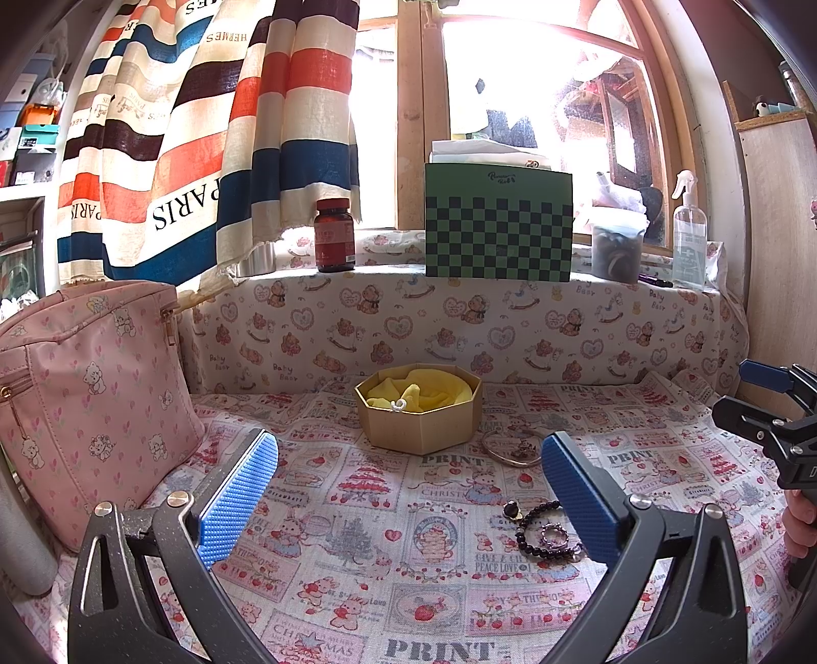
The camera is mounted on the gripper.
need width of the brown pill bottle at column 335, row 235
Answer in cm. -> 5.4 cm
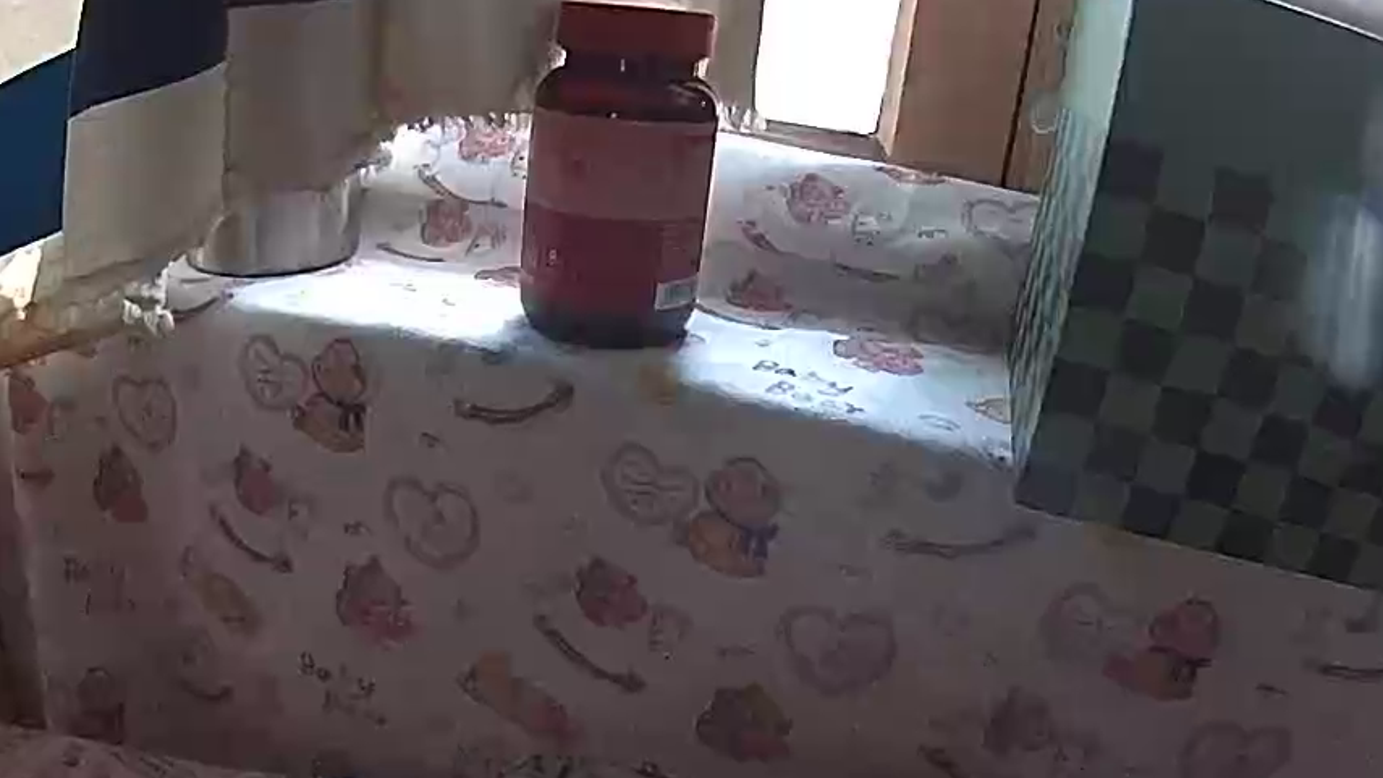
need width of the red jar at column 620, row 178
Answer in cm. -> 5.5 cm
